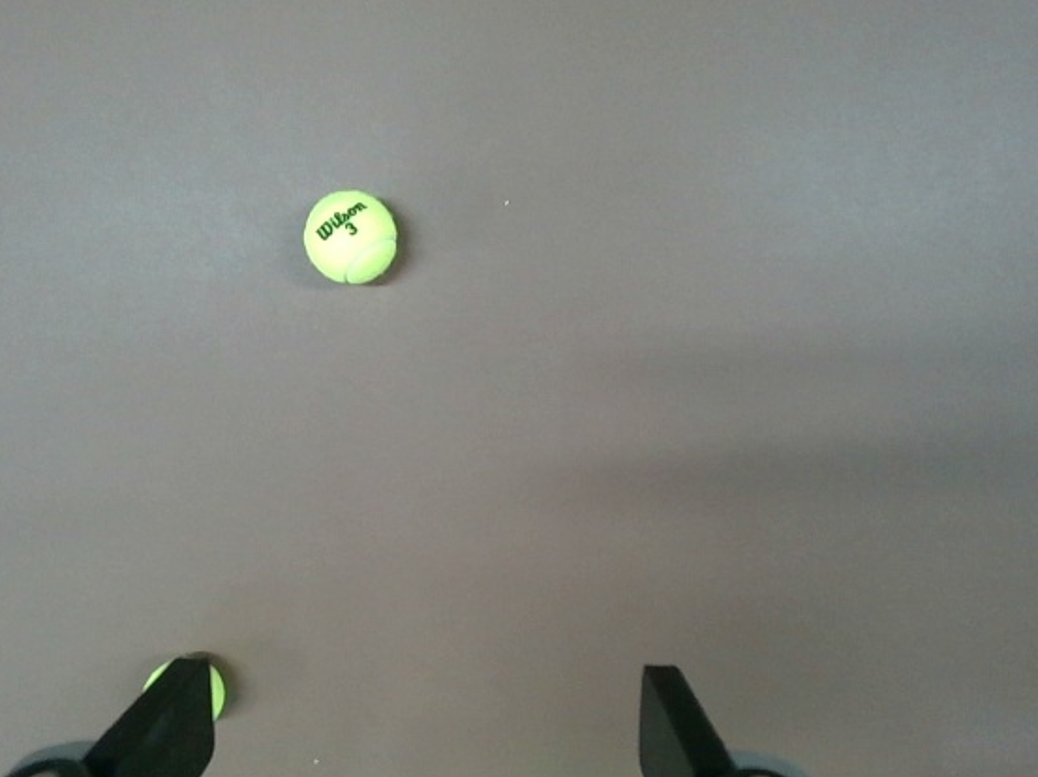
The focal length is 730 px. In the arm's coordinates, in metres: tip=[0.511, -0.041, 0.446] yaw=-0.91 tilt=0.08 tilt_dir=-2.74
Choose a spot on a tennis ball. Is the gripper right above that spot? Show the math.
Tennis ball: pixel (348, 229)
Spot straight below the gripper: (472, 415)
Offset right in the image ≈ -0.085 m
Offset up in the image ≈ 0.146 m
Image right, in the arm's axes = (cos(yaw), sin(yaw)) = (cos(-0.91), sin(-0.91)) = (0.614, -0.790)
Image up, in the arm's axes = (-sin(yaw), cos(yaw)) = (0.790, 0.614)
Move = offset right · image right + offset up · image up = -0.085 · (0.614, -0.790) + 0.146 · (0.790, 0.614) = (0.063, 0.157) m
New position = tip + move = (0.511, -0.041) + (0.063, 0.157) = (0.574, 0.116) m
Distance to move = √(0.063² + 0.157²) = 0.169 m
Lined up (within 0.02 m)? 0.169 ≥ 0.02, so no
